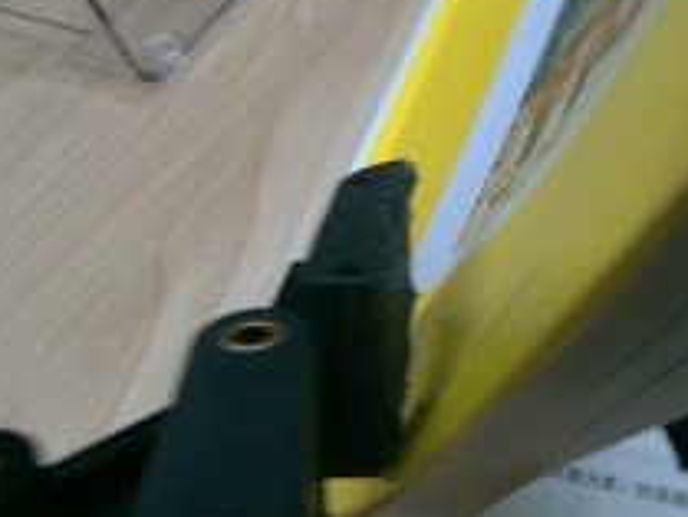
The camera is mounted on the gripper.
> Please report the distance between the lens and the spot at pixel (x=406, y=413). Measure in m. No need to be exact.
That's 0.09 m.
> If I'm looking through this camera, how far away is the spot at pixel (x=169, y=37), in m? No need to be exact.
Approximately 0.25 m.
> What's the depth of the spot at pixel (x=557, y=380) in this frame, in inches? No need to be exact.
3 in or so.
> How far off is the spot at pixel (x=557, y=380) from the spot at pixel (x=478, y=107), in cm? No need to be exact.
Close to 14 cm.
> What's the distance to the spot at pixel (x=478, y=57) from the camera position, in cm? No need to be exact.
It's roughly 21 cm from the lens.
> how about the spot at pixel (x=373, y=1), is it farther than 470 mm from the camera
no
